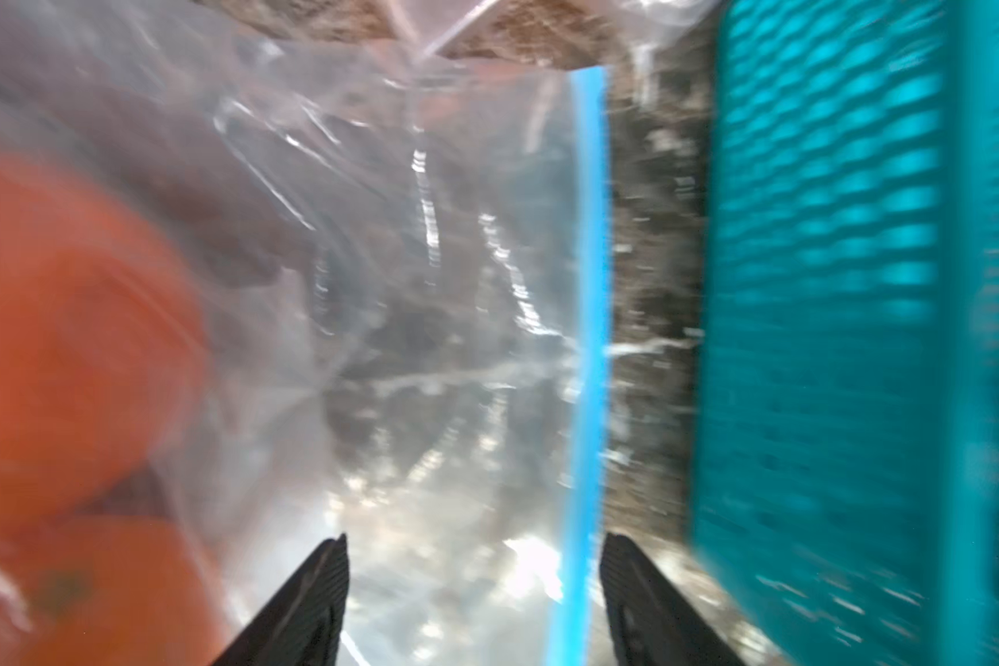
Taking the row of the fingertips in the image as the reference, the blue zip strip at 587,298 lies above it.
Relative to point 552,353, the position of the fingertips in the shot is lower.
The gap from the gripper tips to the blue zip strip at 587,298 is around 12.2cm.
